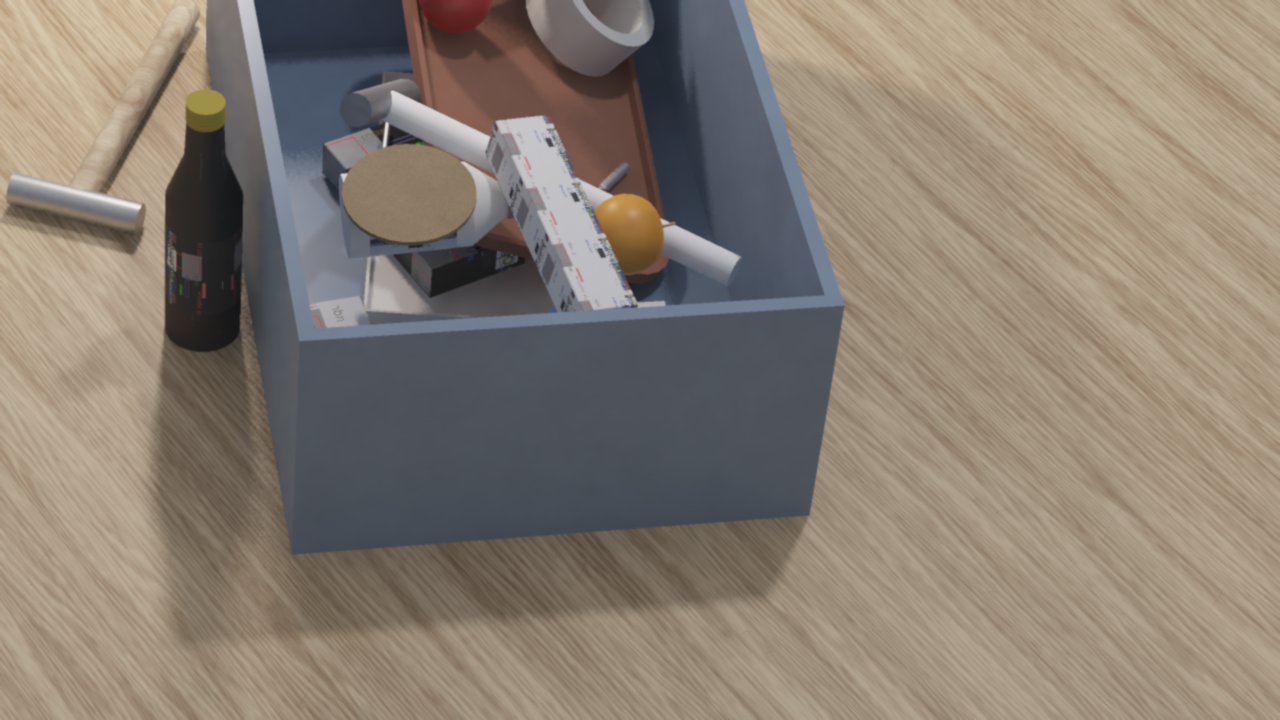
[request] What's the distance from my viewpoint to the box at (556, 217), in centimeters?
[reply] 297
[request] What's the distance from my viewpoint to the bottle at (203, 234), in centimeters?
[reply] 299
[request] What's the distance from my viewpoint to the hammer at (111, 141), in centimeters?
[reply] 321
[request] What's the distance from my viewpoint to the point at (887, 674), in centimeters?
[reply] 288
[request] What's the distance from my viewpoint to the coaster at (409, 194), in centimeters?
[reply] 299
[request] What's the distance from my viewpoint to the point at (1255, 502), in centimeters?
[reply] 305
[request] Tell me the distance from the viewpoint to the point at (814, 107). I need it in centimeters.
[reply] 336
